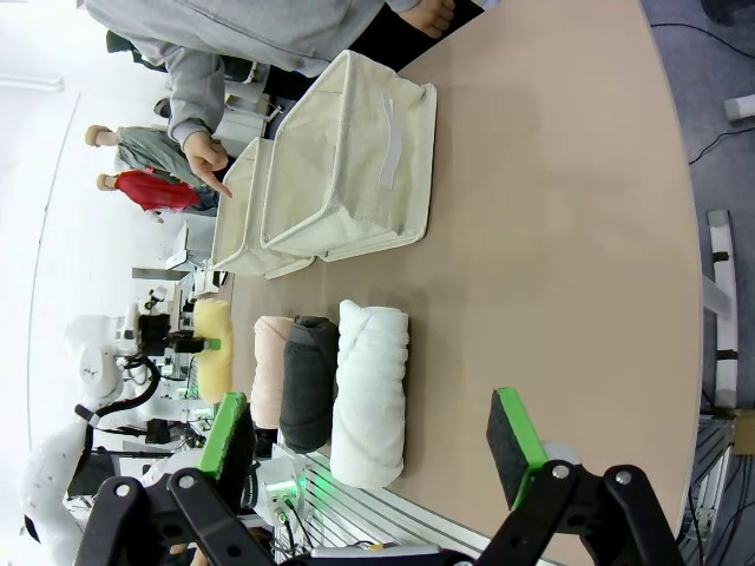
Query: Given the white towel seen at (x=371, y=403) and the dark grey towel seen at (x=310, y=354), return the one farther from the camera.
Result: the dark grey towel
Query: How long do you think the white towel seen at (x=371, y=403) is? No need to be exact.
Result: about 208 millimeters
Query: How wide is the white towel seen at (x=371, y=403), for grasping purposes? No need to be exact.
Result: about 74 millimeters
